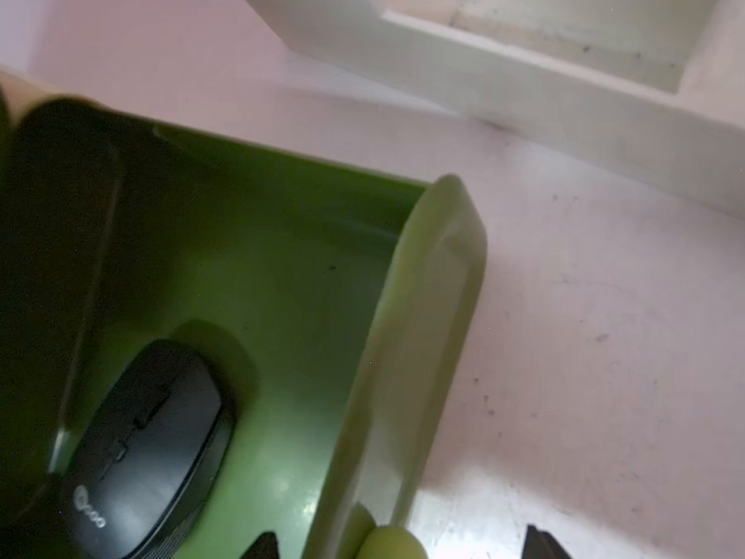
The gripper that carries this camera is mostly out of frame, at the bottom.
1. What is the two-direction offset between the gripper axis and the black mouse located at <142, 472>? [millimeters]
left 113 mm, down 38 mm
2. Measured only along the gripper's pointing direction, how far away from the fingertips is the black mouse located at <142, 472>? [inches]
2.4 in
